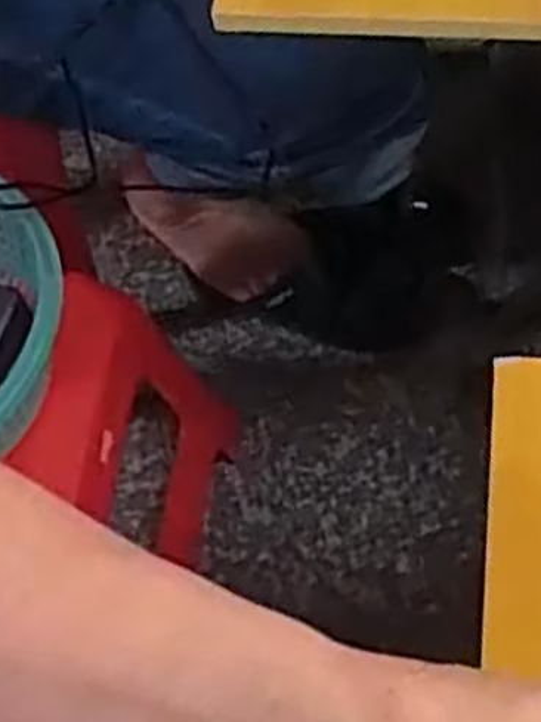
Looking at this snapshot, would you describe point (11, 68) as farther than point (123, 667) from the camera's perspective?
Yes

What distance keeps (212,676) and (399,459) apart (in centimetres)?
66.4

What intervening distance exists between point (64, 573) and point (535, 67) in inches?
27.17

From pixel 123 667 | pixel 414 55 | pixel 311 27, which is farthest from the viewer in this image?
pixel 414 55

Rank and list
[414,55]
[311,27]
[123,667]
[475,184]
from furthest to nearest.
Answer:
[475,184]
[414,55]
[311,27]
[123,667]

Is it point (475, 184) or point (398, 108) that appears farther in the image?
point (475, 184)

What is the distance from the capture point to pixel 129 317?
80.0 cm

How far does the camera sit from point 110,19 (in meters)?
0.673

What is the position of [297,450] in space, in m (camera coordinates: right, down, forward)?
(0.026, 0.078, 0.979)

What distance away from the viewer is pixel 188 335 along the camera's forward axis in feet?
3.509

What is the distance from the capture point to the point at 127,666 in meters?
0.320

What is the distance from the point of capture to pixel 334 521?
95.0cm

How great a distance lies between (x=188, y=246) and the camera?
1.029 metres

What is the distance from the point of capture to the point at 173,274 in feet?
3.662

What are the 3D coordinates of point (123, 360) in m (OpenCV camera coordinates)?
(-0.103, -0.003, 0.787)

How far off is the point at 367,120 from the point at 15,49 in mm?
234

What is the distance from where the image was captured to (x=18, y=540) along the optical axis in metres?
0.332

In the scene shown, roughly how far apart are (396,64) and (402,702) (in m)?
0.436

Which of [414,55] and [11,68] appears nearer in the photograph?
[414,55]

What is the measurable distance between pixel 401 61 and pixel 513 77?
294mm

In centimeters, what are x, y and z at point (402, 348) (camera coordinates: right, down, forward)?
(12.7, -1.3, 102.4)

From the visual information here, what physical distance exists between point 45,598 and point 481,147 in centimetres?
71.1

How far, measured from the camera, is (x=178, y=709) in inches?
12.40
